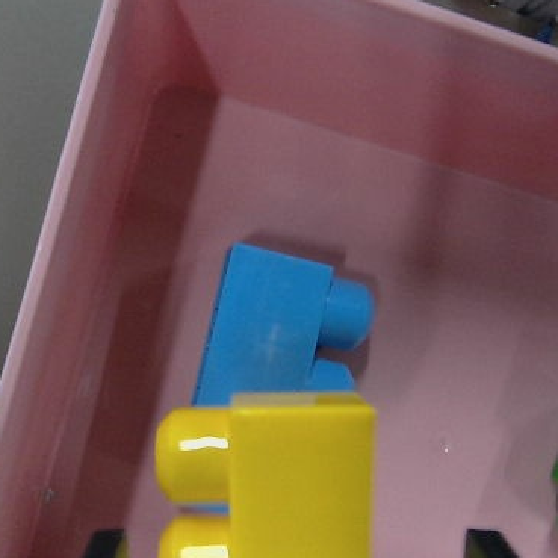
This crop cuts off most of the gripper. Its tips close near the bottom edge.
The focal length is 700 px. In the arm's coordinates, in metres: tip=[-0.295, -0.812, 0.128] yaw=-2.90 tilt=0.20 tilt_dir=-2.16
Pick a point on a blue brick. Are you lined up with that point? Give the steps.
Blue brick: pixel (274, 321)
Spot straight below the gripper: (262, 489)
Gap right in the image ≈ 0.010 m
Gap up in the image ≈ 0.052 m
Image right, in the arm's axes = (cos(yaw), sin(yaw)) = (cos(-2.90), sin(-2.90)) = (-0.971, -0.239)
Image up, in the arm's axes = (-sin(yaw), cos(yaw)) = (0.239, -0.971)
Move = gap right × image right + gap up × image up = 0.010 × (-0.971, -0.239) + 0.052 × (0.239, -0.971) = (0.003, -0.053) m
New position = tip + move = (-0.295, -0.812) + (0.003, -0.053) = (-0.292, -0.865) m
Length of the move = √(0.003² + (-0.053)²) = 0.053 m
Lined up (within 0.02 m)? 0.053 ≥ 0.02, so no
